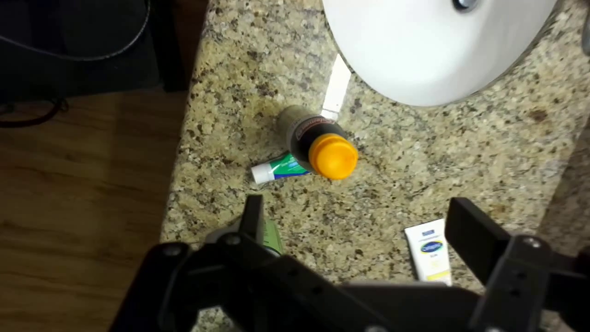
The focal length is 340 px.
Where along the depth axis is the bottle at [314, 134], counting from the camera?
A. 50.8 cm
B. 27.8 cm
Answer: B. 27.8 cm
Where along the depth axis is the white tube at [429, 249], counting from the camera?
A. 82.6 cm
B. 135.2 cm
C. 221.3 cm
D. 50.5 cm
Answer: D. 50.5 cm
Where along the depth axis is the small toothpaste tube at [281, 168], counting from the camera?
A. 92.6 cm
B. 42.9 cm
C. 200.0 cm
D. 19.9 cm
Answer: B. 42.9 cm
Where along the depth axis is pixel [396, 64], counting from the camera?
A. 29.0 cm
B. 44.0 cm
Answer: B. 44.0 cm
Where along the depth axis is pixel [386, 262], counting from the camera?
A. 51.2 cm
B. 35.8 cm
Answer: A. 51.2 cm
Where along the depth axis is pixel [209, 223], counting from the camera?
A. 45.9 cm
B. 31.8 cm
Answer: A. 45.9 cm
